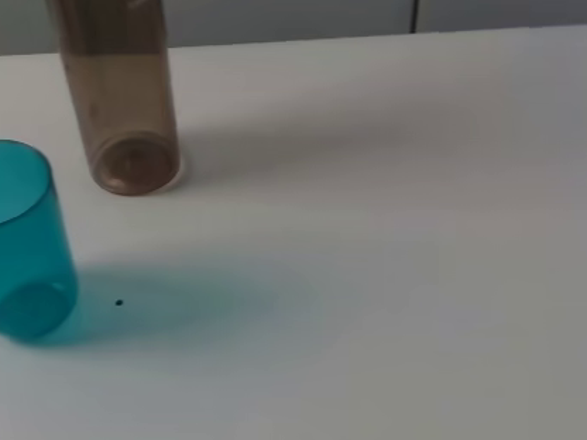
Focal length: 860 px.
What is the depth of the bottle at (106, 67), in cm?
49.7
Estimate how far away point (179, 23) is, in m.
0.776
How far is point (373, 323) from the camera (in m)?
0.464
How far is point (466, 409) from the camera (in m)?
0.422
